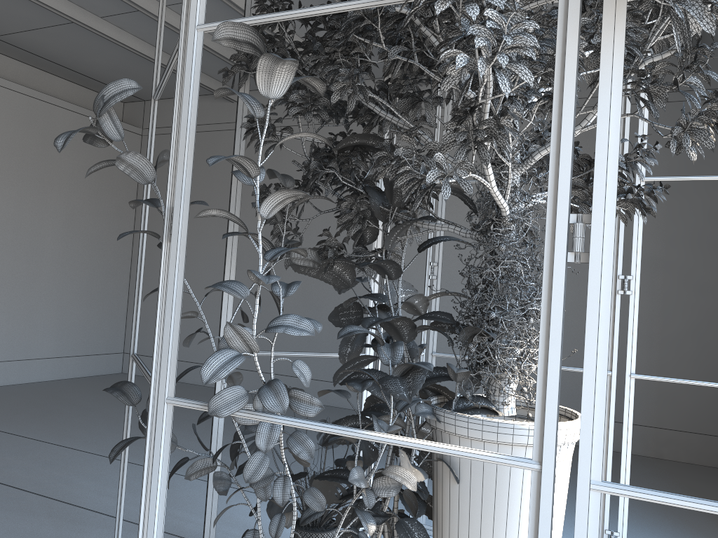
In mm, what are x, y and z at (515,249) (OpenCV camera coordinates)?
(562, -72, 2228)

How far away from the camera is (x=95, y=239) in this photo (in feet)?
30.0

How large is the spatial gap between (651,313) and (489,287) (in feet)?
16.4

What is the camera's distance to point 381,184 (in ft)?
10.9

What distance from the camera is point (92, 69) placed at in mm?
8591

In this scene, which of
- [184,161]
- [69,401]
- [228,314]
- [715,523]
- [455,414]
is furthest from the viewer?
[69,401]

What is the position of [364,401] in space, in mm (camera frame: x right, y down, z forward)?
(28, 698, 3282)

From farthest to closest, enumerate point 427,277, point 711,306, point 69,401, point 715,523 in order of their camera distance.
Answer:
point 69,401
point 711,306
point 715,523
point 427,277

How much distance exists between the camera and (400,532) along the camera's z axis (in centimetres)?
225

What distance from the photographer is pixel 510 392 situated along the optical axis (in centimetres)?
230

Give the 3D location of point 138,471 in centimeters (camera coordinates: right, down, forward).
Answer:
(-170, 157, 480)

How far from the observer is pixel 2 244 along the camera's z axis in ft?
25.8

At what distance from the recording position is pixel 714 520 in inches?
181

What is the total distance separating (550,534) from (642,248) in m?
5.98

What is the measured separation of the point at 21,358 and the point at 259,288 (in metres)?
7.90

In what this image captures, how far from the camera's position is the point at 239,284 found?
1.65 meters

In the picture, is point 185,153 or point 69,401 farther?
point 69,401

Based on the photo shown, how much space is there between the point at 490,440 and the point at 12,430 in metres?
5.27

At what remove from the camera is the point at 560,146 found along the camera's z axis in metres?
1.39

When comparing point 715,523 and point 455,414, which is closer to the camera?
point 455,414

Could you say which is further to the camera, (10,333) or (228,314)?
(10,333)

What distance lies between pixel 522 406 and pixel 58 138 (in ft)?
6.15

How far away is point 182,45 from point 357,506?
176 cm
